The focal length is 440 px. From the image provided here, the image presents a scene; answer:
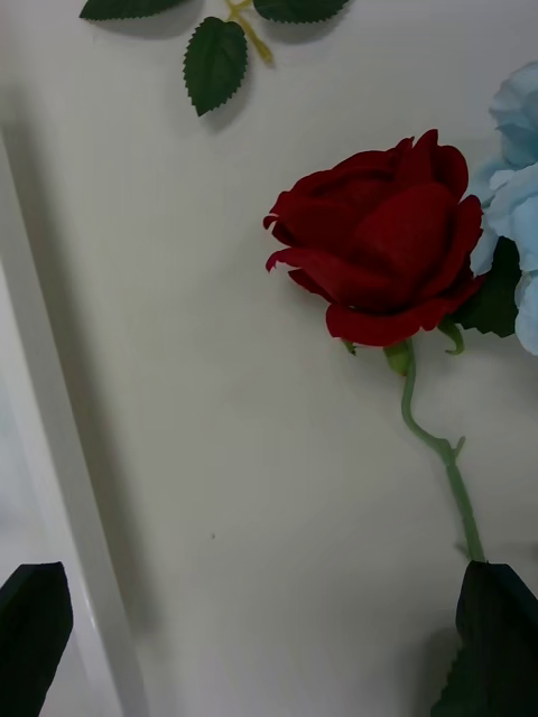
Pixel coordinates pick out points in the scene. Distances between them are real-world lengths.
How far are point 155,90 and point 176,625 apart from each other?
0.931ft

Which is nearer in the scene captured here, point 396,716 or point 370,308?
point 370,308

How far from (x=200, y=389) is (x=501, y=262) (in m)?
0.150

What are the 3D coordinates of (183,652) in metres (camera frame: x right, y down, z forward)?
(-0.047, 0.165, 0.244)

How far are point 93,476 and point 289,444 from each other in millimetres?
108

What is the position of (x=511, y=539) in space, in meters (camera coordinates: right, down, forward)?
(0.125, 0.093, 0.223)

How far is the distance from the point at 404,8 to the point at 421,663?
1.084 ft

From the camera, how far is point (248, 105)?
0.213m

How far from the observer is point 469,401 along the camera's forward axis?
8.59 inches

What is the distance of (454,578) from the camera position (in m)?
0.227

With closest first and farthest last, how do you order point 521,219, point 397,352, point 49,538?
point 521,219 < point 397,352 < point 49,538

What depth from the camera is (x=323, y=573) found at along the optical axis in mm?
233

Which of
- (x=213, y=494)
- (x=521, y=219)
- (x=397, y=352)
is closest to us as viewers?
(x=521, y=219)

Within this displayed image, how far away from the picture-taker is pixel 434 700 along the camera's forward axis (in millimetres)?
235

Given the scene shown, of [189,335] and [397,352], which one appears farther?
[189,335]

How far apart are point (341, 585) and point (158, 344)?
6.30 inches

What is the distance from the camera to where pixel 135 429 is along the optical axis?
0.233 m

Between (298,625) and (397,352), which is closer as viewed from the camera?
(397,352)

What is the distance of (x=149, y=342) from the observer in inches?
8.98

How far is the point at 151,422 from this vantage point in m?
0.232

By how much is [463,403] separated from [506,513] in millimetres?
61

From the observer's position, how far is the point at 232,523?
0.234 m

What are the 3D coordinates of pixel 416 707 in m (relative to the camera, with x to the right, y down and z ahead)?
(0.081, 0.190, 0.236)
